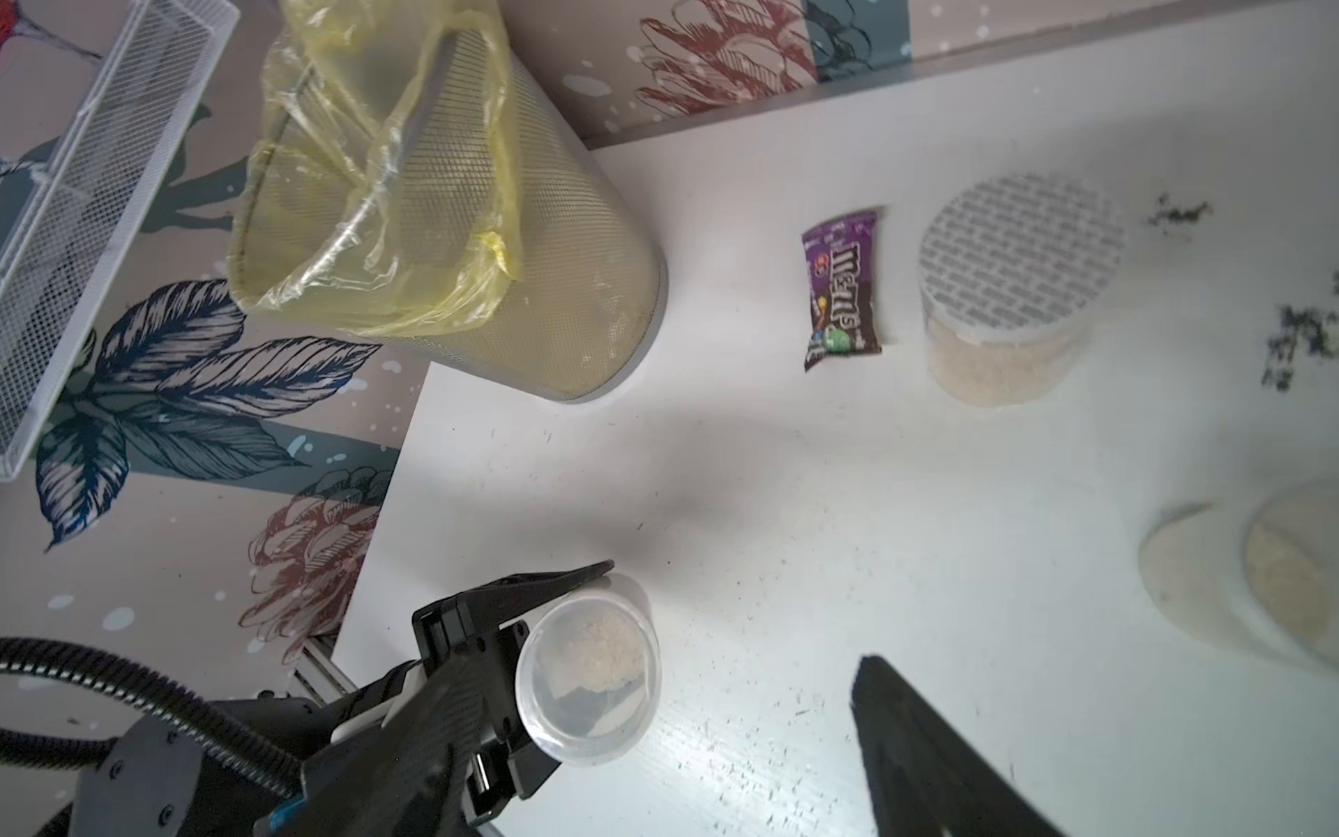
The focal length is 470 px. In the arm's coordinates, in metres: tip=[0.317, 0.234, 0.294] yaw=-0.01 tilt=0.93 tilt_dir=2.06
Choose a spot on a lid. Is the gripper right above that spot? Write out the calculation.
Lid: pixel (1025, 242)
Going straight down, the gripper lands at: (892, 612)
Offset right in the picture ≈ 0.098 m
Offset up in the picture ≈ 0.166 m
Picture right, in the arm's axes = (cos(yaw), sin(yaw)) = (cos(-0.01), sin(-0.01)) = (1.000, -0.010)
Picture up, in the arm's axes = (-sin(yaw), cos(yaw)) = (0.010, 1.000)
Move = offset right × picture right + offset up × picture up = 0.098 × (1.000, -0.010) + 0.166 × (0.010, 1.000) = (0.100, 0.165) m
Goal = tip + move = (0.317, 0.234) + (0.100, 0.165) = (0.417, 0.399) m
Length of the move = √(0.100² + 0.165²) = 0.193 m
Lined up (within 0.02 m)? 0.193 ≥ 0.02, so no
